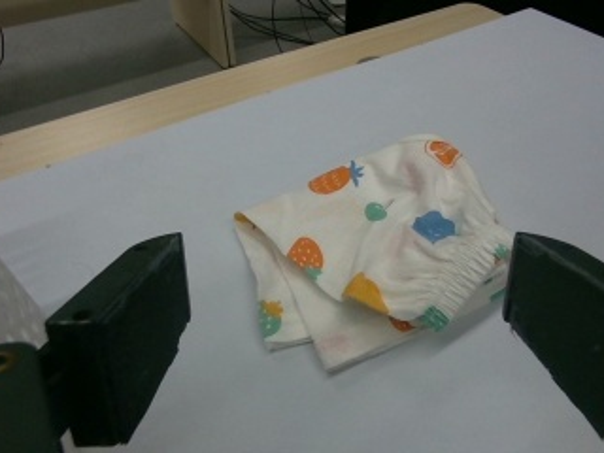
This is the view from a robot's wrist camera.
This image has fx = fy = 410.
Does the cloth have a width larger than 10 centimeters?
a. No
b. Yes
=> b
